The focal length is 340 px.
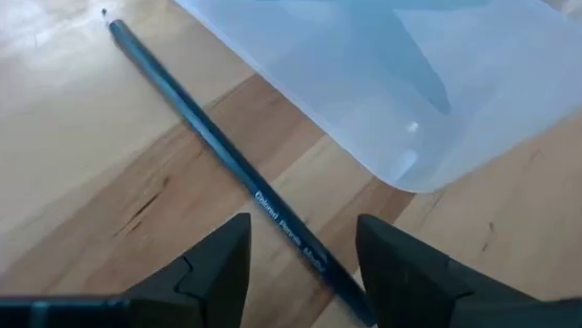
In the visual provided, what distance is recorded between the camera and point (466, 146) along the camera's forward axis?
0.167 meters

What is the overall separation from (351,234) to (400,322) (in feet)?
0.178

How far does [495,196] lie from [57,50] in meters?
0.212

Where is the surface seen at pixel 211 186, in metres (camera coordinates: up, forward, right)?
(-0.009, 0.133, -0.031)

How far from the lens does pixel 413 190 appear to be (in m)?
0.147

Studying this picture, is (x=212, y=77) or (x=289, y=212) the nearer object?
(x=289, y=212)

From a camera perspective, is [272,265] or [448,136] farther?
[448,136]

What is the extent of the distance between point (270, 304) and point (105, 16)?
0.161 m

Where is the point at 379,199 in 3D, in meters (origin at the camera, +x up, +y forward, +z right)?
(-0.015, 0.142, 0.036)

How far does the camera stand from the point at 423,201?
14.6 cm

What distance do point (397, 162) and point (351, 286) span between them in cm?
6.3

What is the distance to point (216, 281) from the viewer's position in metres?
0.066

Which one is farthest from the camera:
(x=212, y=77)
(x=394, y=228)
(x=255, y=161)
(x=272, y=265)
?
(x=212, y=77)

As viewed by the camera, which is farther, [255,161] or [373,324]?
[255,161]

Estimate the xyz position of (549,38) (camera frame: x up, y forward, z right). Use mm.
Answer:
(81, 226, 167)

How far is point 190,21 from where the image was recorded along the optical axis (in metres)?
0.177

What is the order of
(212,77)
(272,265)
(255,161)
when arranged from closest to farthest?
(272,265) → (255,161) → (212,77)

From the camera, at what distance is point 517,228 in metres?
0.147

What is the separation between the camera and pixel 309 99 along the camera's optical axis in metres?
0.163

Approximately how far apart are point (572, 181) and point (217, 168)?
16.7 centimetres

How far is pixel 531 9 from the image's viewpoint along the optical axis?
0.783 feet

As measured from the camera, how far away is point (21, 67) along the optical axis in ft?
0.482

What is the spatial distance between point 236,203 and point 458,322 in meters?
0.089
